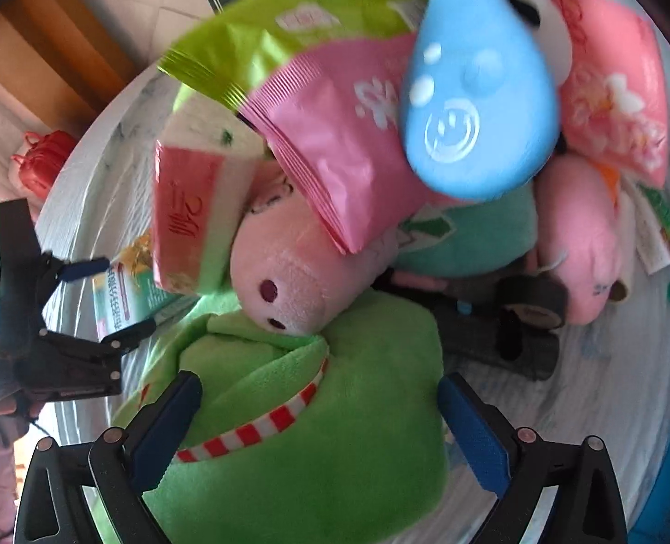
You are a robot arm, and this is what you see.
Query: What distance is the green plush at (326, 438) from the camera at, in cm? Number only.
Result: 8.2
Query: What distance is the spot at pixel (249, 379) from the camera at, in cm? Number only.
Result: 9.2
Query: What distance is the spot at pixel (431, 152) from the camera at, in cm? Number only.
Result: 6.9
Query: What distance is the spot at pixel (140, 412) from the camera at, in cm? Number only.
Result: 6.8
